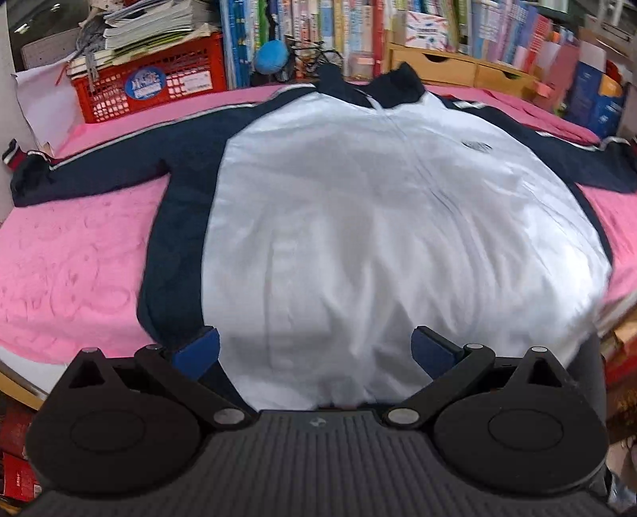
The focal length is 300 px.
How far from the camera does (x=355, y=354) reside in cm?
18.9

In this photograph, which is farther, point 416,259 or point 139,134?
point 139,134

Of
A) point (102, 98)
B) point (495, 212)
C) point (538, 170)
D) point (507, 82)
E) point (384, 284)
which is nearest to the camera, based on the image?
point (384, 284)

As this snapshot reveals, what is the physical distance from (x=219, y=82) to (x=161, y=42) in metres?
0.17

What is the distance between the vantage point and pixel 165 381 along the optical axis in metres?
0.07

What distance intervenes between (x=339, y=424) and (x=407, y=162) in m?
0.28

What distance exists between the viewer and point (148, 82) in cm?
48.3

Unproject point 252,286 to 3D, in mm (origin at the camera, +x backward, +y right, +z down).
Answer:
(-181, -41, 18)

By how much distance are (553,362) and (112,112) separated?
0.79 m

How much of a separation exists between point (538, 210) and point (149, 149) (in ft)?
1.47

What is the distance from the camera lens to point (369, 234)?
199 mm

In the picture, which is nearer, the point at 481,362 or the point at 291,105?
the point at 481,362

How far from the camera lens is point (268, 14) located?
46.0cm

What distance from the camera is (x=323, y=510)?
3.5cm

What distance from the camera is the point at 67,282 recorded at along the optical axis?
187 millimetres

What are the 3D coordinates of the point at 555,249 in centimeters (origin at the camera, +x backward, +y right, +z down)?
(-19.8, 20.6, -0.7)

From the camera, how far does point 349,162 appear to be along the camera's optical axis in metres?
0.27

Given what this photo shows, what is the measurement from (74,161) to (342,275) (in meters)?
0.48

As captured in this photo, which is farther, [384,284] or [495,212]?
[495,212]

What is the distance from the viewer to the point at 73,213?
0.830ft

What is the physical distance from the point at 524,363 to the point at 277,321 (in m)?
0.14

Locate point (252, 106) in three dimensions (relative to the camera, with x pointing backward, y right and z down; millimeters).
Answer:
(-382, -95, -217)

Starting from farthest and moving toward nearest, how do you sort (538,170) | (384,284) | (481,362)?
(538,170), (384,284), (481,362)
